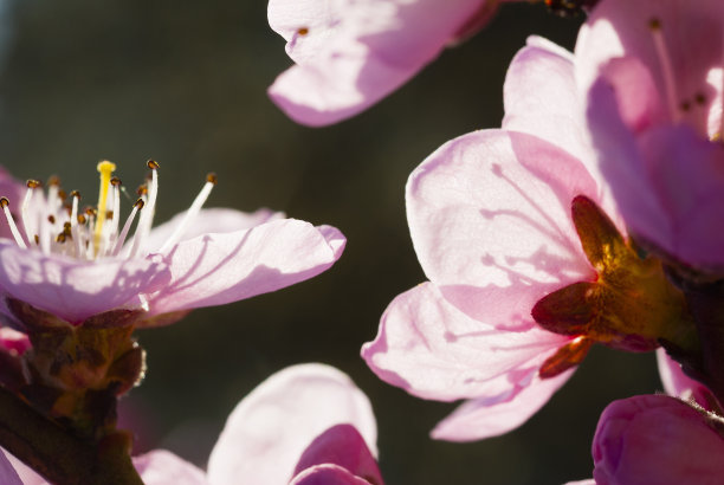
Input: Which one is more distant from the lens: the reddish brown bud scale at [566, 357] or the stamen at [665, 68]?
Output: The reddish brown bud scale.
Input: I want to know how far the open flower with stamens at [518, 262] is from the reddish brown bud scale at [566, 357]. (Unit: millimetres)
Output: 13 millimeters.
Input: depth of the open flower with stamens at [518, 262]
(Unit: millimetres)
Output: 124 millimeters.
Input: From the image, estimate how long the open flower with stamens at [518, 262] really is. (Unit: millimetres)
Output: 32 millimeters.
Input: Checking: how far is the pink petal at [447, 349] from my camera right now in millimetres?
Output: 129 millimeters.
